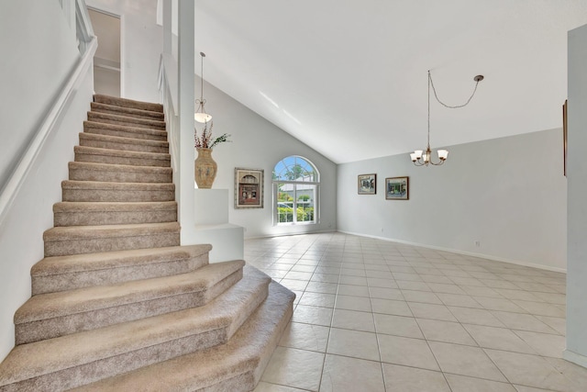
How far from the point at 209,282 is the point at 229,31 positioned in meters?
4.60

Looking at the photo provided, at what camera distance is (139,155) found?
2727 mm

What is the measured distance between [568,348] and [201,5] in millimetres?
6260

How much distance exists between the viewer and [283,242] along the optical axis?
631cm

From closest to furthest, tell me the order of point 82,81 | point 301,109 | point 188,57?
point 188,57, point 82,81, point 301,109

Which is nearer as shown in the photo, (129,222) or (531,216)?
(129,222)

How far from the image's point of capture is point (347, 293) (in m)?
2.95

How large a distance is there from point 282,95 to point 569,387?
5.73 m

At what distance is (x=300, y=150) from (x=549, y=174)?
5772mm

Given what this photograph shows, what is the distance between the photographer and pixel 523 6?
2.41 meters

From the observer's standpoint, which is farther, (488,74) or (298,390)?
(488,74)

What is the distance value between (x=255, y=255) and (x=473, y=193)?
470 centimetres

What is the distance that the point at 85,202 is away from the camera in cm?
217

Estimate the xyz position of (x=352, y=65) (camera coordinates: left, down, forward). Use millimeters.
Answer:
(-958, -2108, 3869)

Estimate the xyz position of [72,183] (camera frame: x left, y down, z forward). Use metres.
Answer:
(1.96, -0.11, 2.13)

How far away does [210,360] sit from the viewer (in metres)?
1.41

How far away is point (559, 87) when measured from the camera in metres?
3.17

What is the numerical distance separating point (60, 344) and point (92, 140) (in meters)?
2.29

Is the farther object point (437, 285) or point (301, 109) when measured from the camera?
point (301, 109)

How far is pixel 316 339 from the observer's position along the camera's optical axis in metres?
1.99

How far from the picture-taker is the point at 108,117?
3.15 meters

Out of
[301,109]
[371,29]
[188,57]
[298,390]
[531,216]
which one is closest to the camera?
[298,390]

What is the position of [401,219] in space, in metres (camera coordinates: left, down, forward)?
(-2.87, 0.64, 6.37)
